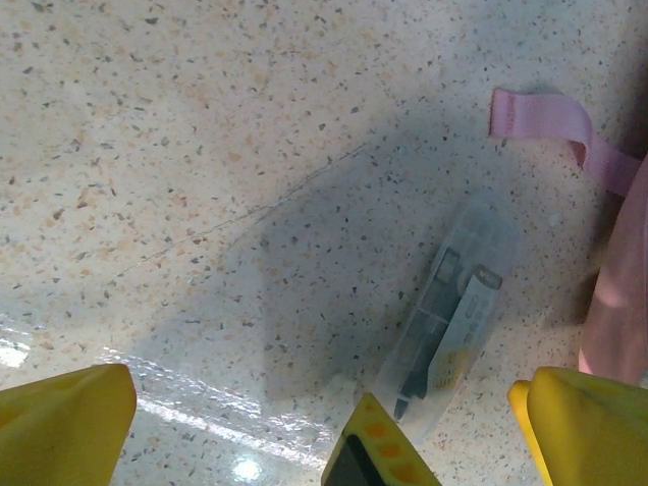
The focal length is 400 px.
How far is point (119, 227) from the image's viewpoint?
15.6 cm

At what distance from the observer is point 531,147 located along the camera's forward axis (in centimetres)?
23.2

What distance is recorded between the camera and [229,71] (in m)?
0.164

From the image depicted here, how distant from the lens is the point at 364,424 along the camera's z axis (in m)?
0.158

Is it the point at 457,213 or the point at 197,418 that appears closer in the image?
the point at 197,418

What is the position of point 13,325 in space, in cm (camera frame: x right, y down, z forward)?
(-11.6, 3.1, 14.6)

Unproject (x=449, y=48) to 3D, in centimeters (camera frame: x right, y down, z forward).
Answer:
(6.5, -10.0, 20.2)

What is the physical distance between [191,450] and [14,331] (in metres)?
0.088

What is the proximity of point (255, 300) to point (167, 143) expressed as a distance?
76 mm

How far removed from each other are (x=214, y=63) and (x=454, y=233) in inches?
5.79

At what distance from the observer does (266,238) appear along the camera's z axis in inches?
7.04

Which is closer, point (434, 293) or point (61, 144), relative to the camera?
point (61, 144)

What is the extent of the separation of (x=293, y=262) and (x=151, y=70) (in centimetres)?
9.8

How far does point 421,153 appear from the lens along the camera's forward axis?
204mm

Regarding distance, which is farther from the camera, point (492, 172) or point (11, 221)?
point (492, 172)

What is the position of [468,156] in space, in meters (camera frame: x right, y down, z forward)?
(0.079, -0.047, 0.215)

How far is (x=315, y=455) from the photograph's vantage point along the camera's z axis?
203mm

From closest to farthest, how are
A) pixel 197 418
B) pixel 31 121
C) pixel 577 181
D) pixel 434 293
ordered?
pixel 31 121 < pixel 197 418 < pixel 434 293 < pixel 577 181

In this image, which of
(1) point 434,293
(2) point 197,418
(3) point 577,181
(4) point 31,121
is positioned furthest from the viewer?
(3) point 577,181

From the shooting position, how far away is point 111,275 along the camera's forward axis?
0.514ft

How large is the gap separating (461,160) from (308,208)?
0.299 feet

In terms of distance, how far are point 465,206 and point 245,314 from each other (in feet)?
0.430

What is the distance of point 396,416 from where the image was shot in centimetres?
21.6
